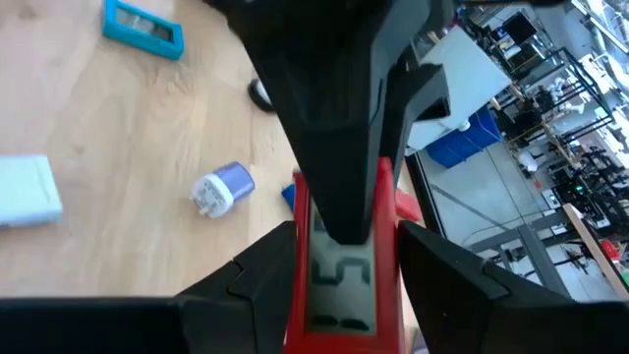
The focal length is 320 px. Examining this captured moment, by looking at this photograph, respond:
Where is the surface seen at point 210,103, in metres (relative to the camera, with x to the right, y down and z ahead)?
(-0.100, -0.070, 0.301)

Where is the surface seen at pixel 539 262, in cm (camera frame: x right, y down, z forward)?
(152.9, 57.7, 215.9)

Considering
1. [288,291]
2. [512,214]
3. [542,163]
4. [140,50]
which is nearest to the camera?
[288,291]

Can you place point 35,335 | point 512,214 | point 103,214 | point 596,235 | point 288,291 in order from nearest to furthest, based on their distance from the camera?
point 35,335 → point 288,291 → point 103,214 → point 596,235 → point 512,214

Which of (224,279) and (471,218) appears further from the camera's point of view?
(471,218)

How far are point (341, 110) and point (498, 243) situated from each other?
8.972 ft

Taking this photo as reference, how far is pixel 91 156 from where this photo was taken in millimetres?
205

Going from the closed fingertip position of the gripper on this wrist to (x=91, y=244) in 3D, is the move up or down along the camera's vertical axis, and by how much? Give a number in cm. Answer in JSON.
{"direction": "down", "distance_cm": 2.0}

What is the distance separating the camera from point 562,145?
4674 mm

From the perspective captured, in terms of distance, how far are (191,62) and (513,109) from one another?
19.051ft

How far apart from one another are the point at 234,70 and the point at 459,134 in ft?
9.504

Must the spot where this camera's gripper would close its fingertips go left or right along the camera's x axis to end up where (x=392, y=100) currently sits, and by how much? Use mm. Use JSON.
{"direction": "right", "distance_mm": 20}

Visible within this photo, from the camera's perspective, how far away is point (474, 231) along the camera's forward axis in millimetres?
2902

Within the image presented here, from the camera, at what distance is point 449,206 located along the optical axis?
282.8cm

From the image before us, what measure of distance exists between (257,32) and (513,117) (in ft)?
19.536

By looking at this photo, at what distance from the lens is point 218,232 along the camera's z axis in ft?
0.789

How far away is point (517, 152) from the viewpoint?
5.020 meters

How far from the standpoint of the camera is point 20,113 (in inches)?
7.44

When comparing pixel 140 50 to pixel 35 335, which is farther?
pixel 140 50

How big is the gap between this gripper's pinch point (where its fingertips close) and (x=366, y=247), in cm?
1.3

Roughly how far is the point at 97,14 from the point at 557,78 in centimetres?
588.2

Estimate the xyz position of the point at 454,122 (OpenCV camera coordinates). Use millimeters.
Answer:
(193, -77, 441)

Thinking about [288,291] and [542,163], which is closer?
[288,291]

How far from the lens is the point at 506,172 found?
15.775 feet

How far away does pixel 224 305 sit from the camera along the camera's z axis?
46mm

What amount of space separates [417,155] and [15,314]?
0.548 m

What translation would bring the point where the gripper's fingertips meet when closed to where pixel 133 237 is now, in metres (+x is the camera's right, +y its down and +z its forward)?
(-0.126, 0.019, 0.089)
